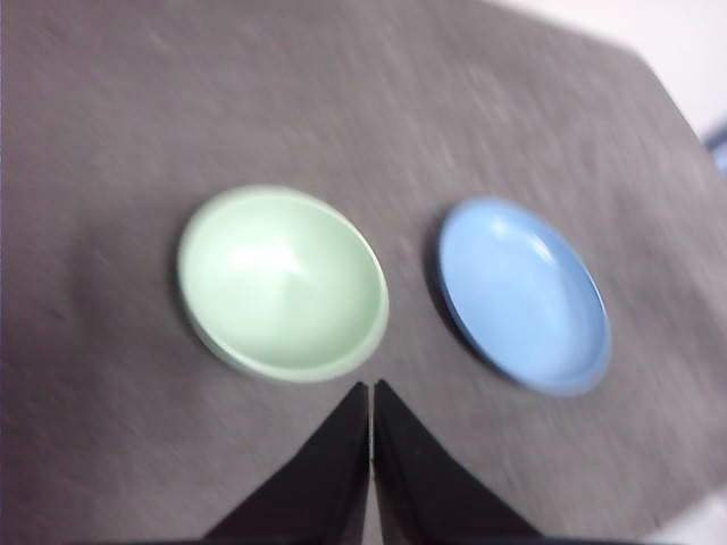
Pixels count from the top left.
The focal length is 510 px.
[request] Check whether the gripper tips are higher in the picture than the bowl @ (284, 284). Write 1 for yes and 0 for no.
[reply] 0.
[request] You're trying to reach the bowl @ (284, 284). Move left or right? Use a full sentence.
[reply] To reach the bowl @ (284, 284), the hand has to go left.
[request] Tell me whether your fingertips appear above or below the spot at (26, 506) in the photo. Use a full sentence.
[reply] In the photo, the fingertips are above the spot at (26, 506).
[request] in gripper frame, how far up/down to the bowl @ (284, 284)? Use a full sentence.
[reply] The up/down offset of the bowl @ (284, 284) from the tool axis, in the gripper's frame, is 6.8 centimeters down.
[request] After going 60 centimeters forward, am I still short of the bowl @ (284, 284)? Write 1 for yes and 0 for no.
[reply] 0
